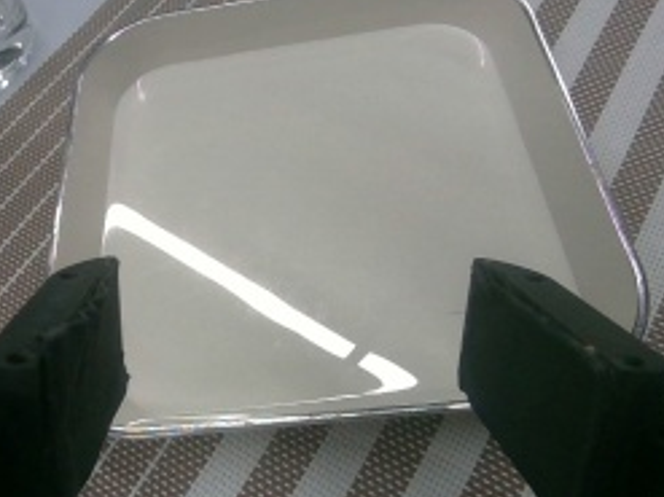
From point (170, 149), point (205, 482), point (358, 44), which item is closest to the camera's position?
point (205, 482)

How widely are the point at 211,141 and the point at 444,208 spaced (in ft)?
0.267

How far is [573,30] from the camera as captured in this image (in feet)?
0.718

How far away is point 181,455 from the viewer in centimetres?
14.9

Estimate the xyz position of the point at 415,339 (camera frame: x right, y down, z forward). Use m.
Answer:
(0.022, 0.025, 0.163)

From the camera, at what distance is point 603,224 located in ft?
0.573

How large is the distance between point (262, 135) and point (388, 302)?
2.91 inches

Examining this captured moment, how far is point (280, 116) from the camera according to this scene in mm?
204

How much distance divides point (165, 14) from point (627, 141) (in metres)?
0.163

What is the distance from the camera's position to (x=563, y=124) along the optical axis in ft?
0.627

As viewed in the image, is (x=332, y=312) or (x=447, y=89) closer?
(x=332, y=312)

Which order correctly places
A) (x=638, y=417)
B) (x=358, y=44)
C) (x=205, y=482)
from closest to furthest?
1. (x=638, y=417)
2. (x=205, y=482)
3. (x=358, y=44)

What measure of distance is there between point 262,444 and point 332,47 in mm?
145

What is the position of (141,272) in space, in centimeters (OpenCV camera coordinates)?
(-6.0, 0.8, 17.6)

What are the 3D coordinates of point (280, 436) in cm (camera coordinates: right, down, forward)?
(-1.4, 4.9, 15.1)

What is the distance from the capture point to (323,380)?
15.8 cm

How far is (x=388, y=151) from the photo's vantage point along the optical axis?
0.195 metres

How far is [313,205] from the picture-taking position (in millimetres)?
186

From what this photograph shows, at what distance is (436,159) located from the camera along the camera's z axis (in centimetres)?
19.3

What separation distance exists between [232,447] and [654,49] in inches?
7.36

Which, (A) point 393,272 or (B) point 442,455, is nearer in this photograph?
(B) point 442,455

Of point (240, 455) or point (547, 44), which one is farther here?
point (547, 44)
